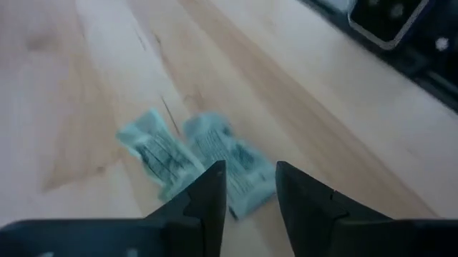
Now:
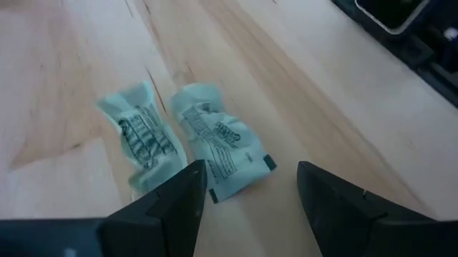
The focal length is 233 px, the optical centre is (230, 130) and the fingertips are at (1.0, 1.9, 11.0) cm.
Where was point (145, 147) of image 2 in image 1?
[164, 165]
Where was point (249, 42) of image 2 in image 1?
[252, 65]
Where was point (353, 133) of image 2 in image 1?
[354, 142]
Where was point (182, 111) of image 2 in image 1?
[193, 135]
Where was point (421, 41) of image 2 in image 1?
[416, 51]
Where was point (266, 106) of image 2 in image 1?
[272, 126]
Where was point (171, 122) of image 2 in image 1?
[184, 140]
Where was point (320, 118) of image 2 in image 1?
[323, 132]
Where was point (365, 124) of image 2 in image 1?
[365, 133]
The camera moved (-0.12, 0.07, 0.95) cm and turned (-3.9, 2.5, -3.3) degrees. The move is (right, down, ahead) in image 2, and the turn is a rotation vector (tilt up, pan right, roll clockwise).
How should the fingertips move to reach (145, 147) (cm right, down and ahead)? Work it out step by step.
Same point in image 1: (164, 165)
Lens distortion: small
Corrected for the turn = (164, 165) rotated by (3.9, -2.5, 3.3) degrees = (152, 145)
Shift in x = 152 - 145 = 7 px, too small to triangulate
Depth by eye ≈ 10.8 cm
Right of the camera = (x - centre x) · depth / focal length = (145 - 230) · 10.8 / 233 = -3.9 cm
Down from the camera = (y - centre y) · depth / focal length = (147 - 130) · 10.8 / 233 = 0.8 cm
From the fingertips = (right, down, depth) - fingertips = (-3.9, 0.8, 10.8) - (1.0, 1.9, 11.0) = (-4.9, -1.1, -0.2) cm
Is that point where the fingertips would close? maybe
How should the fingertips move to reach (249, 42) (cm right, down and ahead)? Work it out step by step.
Same point in image 1: (252, 65)
Lens distortion: small
Corrected for the turn = (252, 65) rotated by (3.9, -2.5, 3.3) degrees = (246, 49)
Shift in y = 49 - 42 = 7 px, too small to triangulate
Depth by eye ≈ 15.4 cm
Right of the camera = (x - centre x) · depth / focal length = (249 - 230) · 15.4 / 233 = 1.3 cm
Down from the camera = (y - centre y) · depth / focal length = (42 - 130) · 15.4 / 233 = -5.8 cm
From the fingertips = (right, down, depth) - fingertips = (1.3, -5.8, 15.4) - (1.0, 1.9, 11.0) = (0.3, -7.7, 4.4) cm
Is that point where the fingertips would close? no
